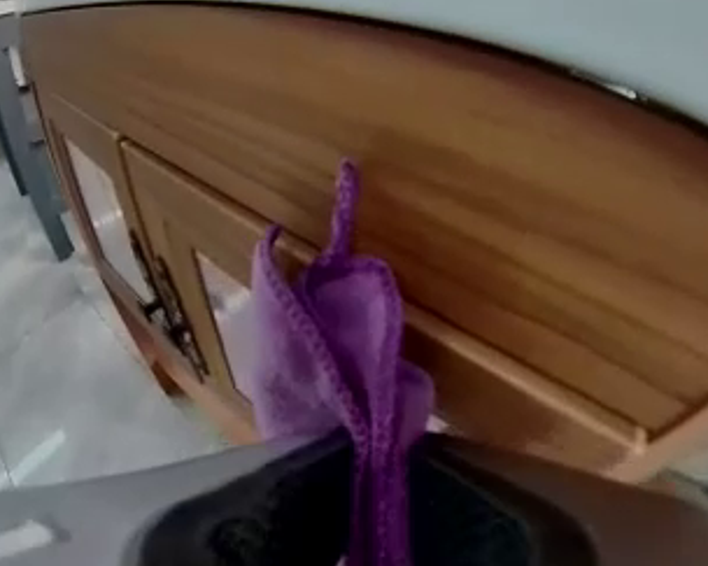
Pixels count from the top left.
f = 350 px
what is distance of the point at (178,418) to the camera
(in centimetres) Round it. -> 75 centimetres
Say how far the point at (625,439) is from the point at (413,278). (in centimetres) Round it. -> 9 centimetres
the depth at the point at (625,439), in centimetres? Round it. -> 9 centimetres
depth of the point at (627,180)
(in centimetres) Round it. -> 6 centimetres
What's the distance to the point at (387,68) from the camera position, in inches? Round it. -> 3 inches
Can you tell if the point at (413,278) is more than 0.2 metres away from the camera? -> No
